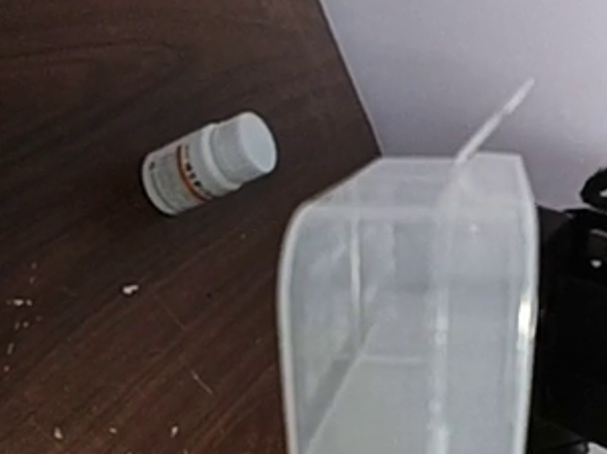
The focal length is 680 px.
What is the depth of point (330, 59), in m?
0.553
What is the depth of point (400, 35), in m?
0.623
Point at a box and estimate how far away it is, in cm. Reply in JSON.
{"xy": [405, 382], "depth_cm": 5.9}
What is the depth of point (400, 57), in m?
0.632
